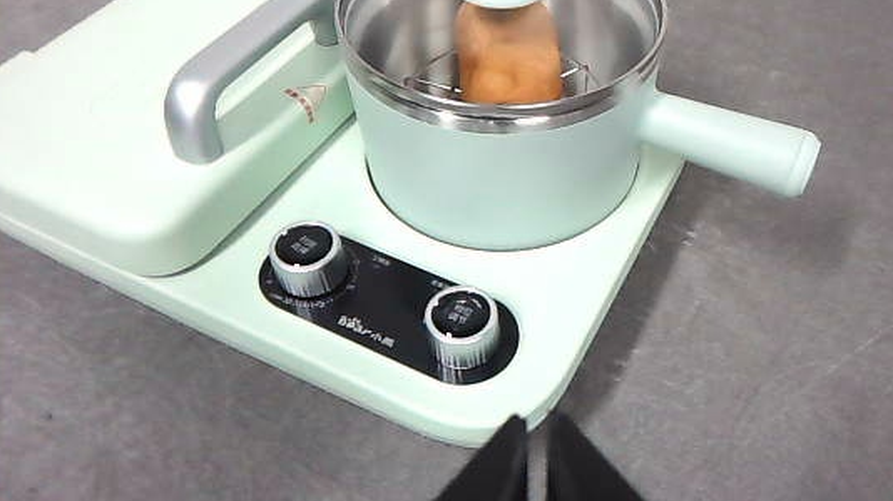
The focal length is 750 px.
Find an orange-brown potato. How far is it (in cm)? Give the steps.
Location: (507, 47)
Edge pixels: (459, 54), (559, 52)
Apparent size = sqrt((559 - 459)^2 + (54 - 52)^2) = 100 px
Actual size ≈ 4.9 cm
Depth = focal length * actual size / apparent size = 750 * 4.9 / 100 = 36.8 cm
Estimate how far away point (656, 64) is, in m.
0.355
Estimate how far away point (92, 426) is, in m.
0.377
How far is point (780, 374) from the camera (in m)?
0.405
